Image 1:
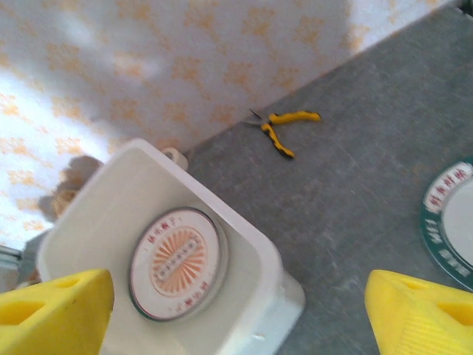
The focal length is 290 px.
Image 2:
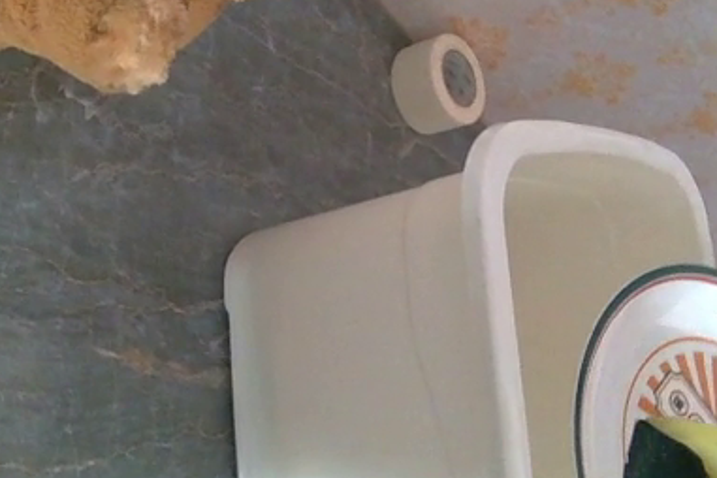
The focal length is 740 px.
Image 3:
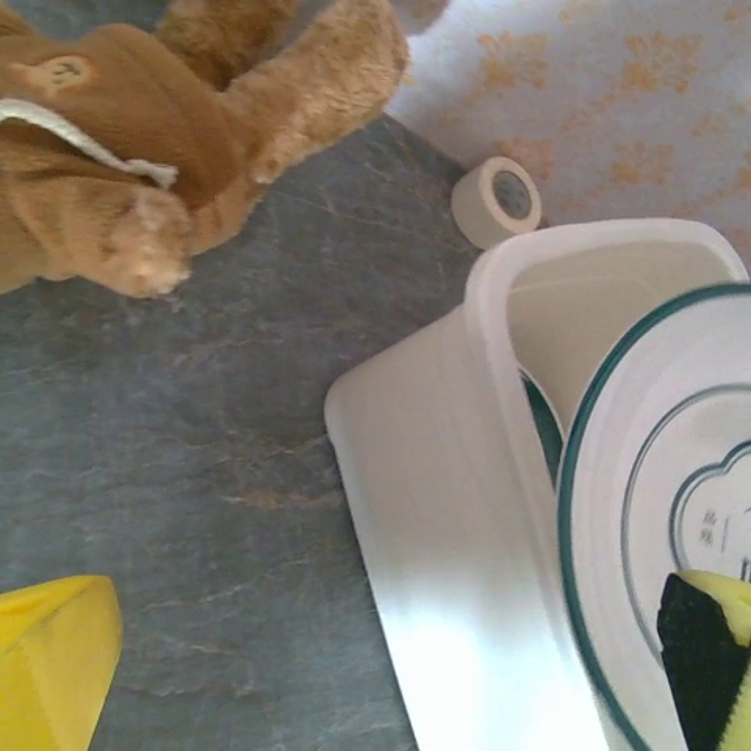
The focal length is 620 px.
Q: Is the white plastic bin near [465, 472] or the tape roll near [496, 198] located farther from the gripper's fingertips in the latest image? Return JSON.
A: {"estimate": "tape roll"}
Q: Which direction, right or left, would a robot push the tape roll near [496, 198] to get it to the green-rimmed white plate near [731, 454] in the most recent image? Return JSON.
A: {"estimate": "right"}
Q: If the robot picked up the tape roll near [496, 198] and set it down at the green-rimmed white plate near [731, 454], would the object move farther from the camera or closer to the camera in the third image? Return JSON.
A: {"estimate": "closer"}
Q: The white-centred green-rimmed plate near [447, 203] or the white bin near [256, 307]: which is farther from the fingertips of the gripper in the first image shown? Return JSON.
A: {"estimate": "white-centred green-rimmed plate"}
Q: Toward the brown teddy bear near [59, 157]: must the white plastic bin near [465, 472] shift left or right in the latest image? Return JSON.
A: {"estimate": "left"}
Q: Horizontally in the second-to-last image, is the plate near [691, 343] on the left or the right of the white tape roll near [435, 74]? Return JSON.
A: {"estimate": "right"}
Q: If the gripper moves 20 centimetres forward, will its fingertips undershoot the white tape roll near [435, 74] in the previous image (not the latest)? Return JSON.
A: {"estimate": true}
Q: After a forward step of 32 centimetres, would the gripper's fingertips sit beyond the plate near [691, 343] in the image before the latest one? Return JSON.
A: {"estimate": true}
